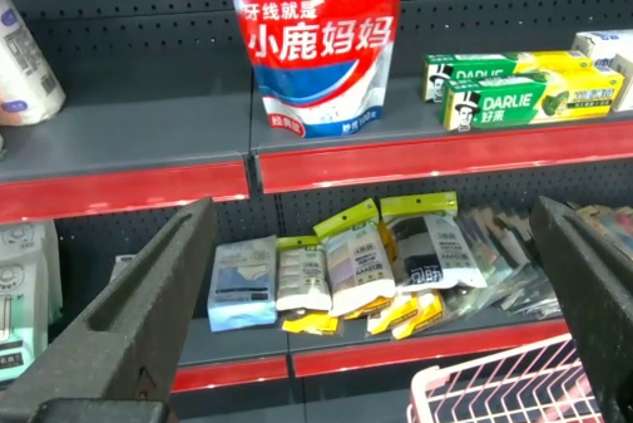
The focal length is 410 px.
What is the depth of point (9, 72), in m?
0.428
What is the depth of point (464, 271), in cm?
71.7
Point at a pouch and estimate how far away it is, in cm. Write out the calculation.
Position in the image: (315, 62)
Edges: (253, 69), (389, 69)
Size in pixels = 389 - 253 = 136 px
True size ≈ 13.1 cm
Depth = focal length × true size / size in pixels = 410 × 13.1 / 136 = 39.5 cm
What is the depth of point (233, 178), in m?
0.413
